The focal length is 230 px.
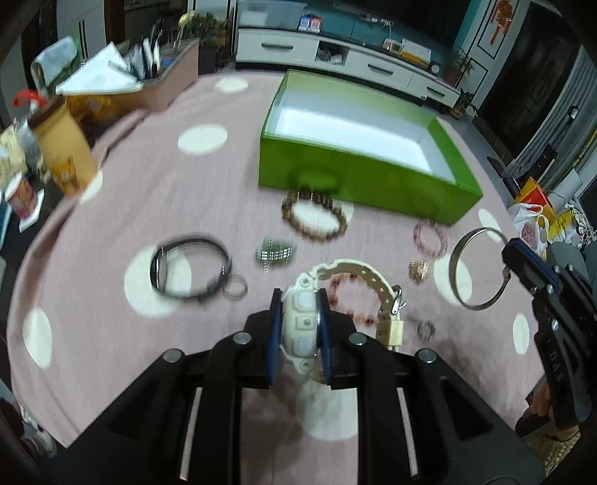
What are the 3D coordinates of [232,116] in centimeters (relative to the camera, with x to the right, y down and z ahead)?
(-10.7, -19.4, 32.3)

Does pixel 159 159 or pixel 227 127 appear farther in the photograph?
pixel 227 127

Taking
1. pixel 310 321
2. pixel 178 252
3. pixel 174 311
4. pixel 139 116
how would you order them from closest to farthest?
pixel 310 321, pixel 174 311, pixel 178 252, pixel 139 116

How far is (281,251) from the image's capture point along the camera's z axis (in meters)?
0.21

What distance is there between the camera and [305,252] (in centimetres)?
22.1

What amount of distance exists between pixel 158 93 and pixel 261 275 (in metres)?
0.35

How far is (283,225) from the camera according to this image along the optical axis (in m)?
0.23

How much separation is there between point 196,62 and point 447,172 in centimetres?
52.8

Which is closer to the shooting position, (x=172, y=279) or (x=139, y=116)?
(x=172, y=279)

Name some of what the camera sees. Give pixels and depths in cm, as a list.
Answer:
- pink table (112, 209): 20.1 cm

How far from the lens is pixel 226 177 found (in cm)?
25.2

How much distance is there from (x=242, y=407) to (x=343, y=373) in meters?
0.13

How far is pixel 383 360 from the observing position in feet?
0.21

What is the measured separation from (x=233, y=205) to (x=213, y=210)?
0.02m

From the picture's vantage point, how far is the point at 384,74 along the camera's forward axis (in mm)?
1448

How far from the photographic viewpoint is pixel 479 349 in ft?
0.62

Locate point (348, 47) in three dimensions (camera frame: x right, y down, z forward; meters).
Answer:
(0.378, -1.433, 1.265)

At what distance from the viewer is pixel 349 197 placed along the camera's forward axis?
9.97 inches
